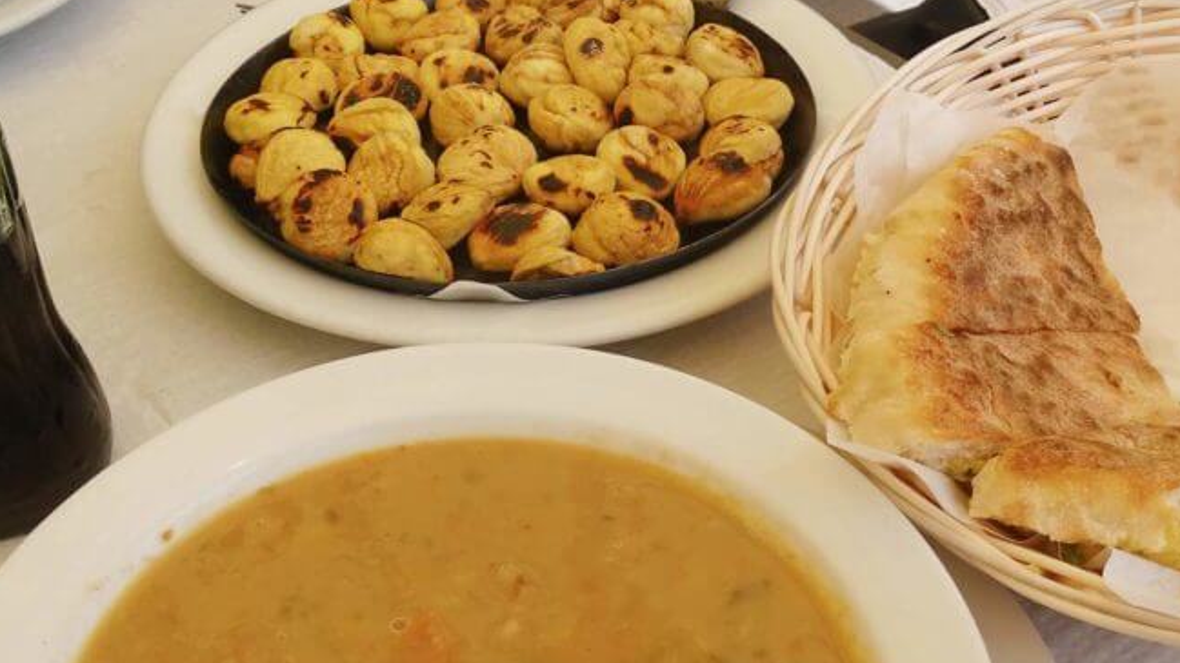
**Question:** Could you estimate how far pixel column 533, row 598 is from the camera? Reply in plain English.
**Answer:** That's 20 inches.

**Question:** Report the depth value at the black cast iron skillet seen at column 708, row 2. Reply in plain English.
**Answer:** 28 inches, roughly.

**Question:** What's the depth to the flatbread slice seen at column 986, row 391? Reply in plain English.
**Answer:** The camera is 21 inches from the flatbread slice seen at column 986, row 391.

